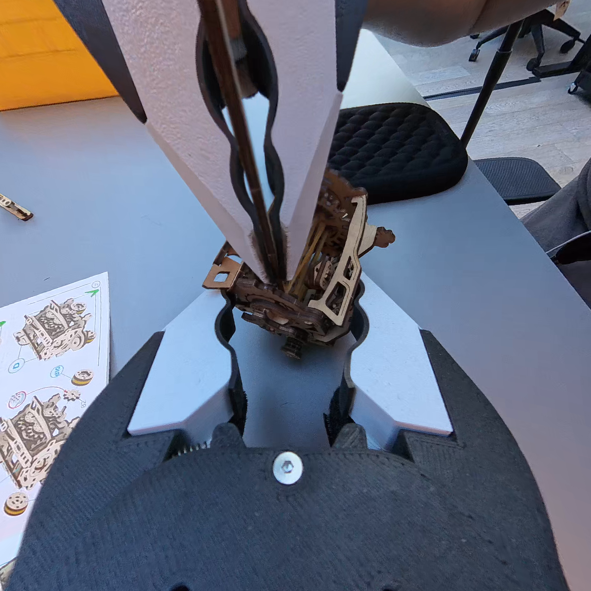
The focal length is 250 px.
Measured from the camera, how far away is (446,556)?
40 mm

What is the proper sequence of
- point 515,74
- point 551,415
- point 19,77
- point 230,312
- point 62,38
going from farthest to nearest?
1. point 515,74
2. point 19,77
3. point 62,38
4. point 551,415
5. point 230,312

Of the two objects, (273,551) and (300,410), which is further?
(300,410)

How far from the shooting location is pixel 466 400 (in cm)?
6.7

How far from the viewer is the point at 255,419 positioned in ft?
0.481

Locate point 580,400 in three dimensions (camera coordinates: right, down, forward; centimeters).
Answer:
(16.3, 6.0, 14.1)

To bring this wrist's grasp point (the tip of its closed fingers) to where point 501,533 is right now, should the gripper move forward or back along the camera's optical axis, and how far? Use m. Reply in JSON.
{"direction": "back", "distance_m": 0.108}

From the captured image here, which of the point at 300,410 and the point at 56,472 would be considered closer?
the point at 56,472

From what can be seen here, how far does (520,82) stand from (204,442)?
2.617 m

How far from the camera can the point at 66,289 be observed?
0.196m

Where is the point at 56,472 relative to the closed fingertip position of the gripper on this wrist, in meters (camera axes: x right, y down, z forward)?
(-0.051, 0.052, -0.099)

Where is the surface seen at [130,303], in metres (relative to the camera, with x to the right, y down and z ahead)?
(-0.125, 0.006, 0.188)

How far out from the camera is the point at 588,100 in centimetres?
149.0

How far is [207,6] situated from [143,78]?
0.026m

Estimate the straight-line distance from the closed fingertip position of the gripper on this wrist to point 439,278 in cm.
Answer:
11.2

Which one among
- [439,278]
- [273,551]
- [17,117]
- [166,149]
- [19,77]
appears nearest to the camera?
[273,551]

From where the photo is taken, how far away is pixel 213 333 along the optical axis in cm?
8.9

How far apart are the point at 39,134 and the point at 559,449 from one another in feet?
1.850

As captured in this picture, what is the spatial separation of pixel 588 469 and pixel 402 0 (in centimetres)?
33.7

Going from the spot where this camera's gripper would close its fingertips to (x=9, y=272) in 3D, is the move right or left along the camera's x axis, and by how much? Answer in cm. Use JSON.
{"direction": "left", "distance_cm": 23.9}

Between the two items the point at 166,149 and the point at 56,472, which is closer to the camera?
the point at 56,472

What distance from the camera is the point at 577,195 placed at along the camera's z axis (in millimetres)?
221

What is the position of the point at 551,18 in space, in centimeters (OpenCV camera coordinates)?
(177.0, -191.7, 171.5)

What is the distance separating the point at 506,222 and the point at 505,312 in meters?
0.085

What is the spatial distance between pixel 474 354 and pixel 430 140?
19.6 cm

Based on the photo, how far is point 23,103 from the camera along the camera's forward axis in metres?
0.334

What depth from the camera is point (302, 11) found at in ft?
0.223
